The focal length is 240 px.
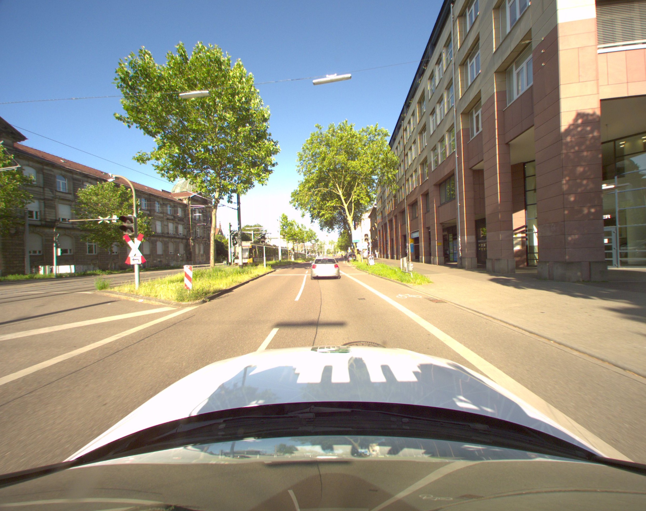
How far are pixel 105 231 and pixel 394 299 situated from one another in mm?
42729

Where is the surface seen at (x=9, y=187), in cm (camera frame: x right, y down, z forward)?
(-2822, -583, 2146)

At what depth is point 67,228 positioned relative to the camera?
35.1 metres

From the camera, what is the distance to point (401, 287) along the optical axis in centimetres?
1092

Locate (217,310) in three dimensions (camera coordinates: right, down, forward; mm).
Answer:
(-3093, 1568, 6792)

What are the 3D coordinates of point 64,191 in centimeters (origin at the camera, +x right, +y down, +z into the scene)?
(-3903, -920, 3591)

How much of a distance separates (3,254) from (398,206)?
49637 mm

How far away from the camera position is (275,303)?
25.2 ft

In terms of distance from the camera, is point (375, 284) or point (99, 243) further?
point (99, 243)

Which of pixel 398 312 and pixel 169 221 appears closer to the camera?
pixel 398 312

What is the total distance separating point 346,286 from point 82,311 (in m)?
9.07

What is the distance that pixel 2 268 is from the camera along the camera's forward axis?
27.8 m

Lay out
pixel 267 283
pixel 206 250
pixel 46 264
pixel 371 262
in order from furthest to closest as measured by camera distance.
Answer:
pixel 206 250 → pixel 46 264 → pixel 371 262 → pixel 267 283

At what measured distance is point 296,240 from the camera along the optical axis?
163 ft

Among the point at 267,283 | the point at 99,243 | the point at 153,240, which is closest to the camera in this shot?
the point at 267,283

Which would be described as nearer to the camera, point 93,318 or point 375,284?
point 93,318

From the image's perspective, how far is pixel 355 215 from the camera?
55.0 meters

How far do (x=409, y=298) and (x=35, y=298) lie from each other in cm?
1372

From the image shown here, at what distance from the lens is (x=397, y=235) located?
40.7 metres

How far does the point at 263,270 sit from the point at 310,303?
12.2 metres

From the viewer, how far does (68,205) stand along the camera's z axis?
3571cm

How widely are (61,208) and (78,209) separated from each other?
2.09m

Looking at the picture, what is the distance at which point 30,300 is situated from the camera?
8.66m
